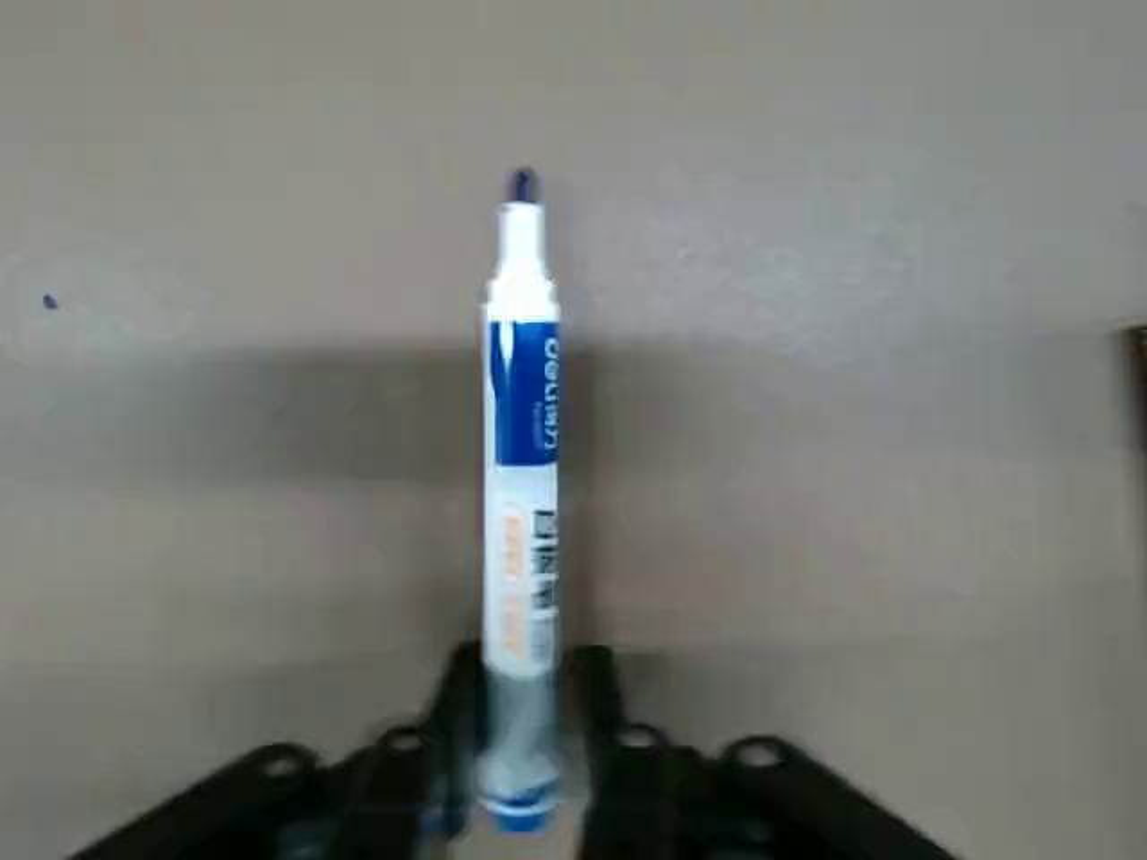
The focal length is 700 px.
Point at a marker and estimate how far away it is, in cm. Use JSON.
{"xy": [522, 482], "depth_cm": 13.7}
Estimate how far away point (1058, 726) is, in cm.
15.2
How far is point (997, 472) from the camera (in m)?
0.146
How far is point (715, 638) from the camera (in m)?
0.152
